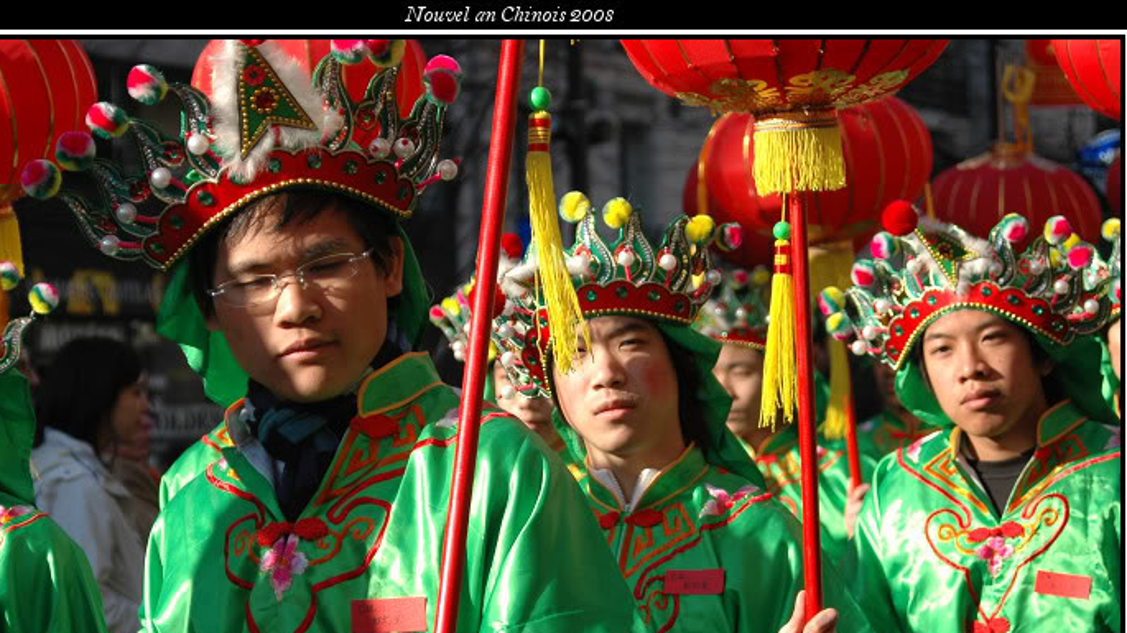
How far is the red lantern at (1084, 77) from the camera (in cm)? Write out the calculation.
Edges: (1115, 39), (1115, 121)
Actual size ~ 25.0 cm
Apparent size = 121 - 39 = 82 px
Focal length ~ 1820 px
Depth = focal length * actual size / apparent size = 1820 * 25.0 / 82 = 554.9 cm
